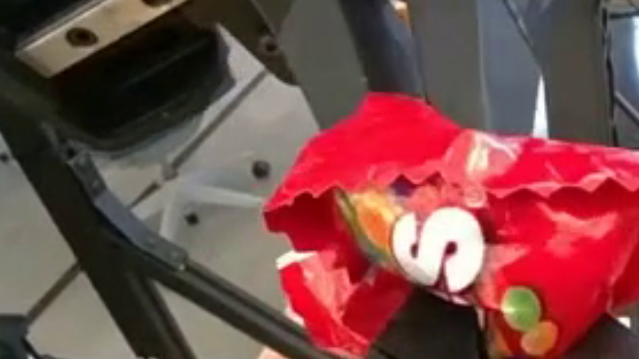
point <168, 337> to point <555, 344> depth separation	55.7 centimetres.
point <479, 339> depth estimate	7.9 centimetres.
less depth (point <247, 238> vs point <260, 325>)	Point <260, 325>.
